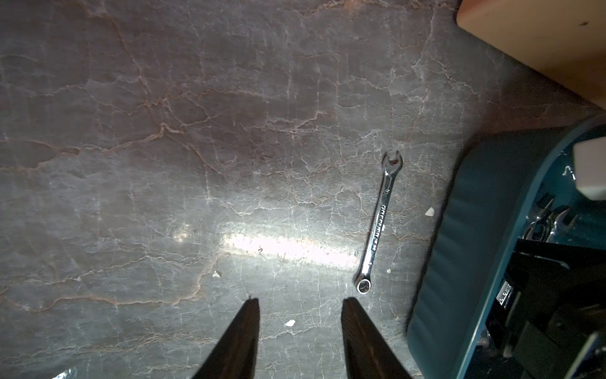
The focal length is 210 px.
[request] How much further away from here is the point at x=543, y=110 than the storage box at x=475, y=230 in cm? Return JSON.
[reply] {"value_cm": 3}
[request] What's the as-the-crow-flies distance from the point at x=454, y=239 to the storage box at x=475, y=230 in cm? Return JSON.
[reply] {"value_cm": 2}
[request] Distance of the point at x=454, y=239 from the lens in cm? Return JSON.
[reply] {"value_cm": 17}
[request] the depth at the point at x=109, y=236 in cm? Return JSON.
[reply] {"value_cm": 15}
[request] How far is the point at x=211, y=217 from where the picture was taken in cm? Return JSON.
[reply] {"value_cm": 16}
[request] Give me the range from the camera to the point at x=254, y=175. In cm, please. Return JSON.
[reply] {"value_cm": 16}
